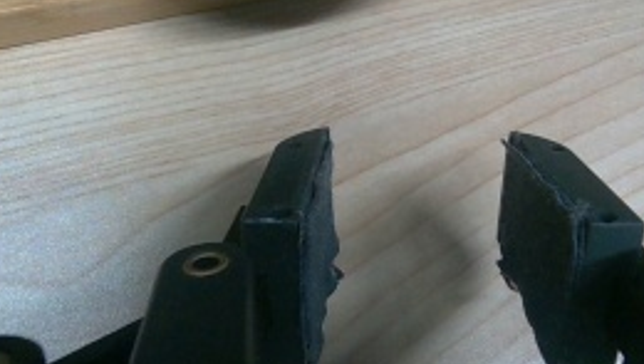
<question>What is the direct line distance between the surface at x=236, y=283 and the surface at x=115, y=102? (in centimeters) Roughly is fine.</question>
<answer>about 7 centimetres</answer>
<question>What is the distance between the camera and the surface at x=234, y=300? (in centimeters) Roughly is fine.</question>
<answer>about 6 centimetres</answer>
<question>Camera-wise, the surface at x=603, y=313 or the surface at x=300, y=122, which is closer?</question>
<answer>the surface at x=603, y=313</answer>
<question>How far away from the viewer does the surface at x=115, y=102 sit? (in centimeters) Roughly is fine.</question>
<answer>about 12 centimetres</answer>
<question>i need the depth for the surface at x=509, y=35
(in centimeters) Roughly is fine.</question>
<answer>about 14 centimetres</answer>
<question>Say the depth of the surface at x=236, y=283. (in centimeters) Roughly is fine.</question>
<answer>about 7 centimetres</answer>
